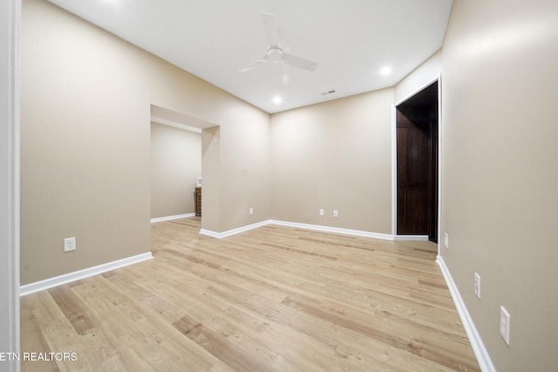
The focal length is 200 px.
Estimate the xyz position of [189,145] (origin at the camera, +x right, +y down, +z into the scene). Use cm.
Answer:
(-261, -119, 575)

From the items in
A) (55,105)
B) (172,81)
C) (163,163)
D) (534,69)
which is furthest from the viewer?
(163,163)

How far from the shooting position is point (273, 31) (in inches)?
71.8

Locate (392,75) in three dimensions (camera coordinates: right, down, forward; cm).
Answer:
(169, -166, 295)

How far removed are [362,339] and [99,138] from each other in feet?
9.69

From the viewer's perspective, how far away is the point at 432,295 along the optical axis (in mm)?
1699

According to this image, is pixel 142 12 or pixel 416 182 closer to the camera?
pixel 142 12

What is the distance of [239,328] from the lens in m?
1.33

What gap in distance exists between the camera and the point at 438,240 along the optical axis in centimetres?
241

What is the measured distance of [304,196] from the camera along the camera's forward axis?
165 inches

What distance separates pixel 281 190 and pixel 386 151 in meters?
2.24

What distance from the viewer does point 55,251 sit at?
1.84 m

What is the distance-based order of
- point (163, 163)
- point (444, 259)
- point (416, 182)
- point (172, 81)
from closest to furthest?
point (444, 259)
point (172, 81)
point (416, 182)
point (163, 163)

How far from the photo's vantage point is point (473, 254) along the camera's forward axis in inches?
51.4

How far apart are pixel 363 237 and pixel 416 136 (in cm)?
189

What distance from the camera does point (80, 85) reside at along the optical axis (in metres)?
1.96

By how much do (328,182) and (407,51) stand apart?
225 centimetres

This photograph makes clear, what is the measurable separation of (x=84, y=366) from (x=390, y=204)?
12.3 feet

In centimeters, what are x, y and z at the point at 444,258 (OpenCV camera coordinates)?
(179, 79, 213)

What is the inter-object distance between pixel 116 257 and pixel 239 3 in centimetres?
290

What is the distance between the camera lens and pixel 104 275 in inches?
80.2

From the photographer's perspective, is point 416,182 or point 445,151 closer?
point 445,151

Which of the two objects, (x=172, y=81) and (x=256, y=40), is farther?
(x=172, y=81)
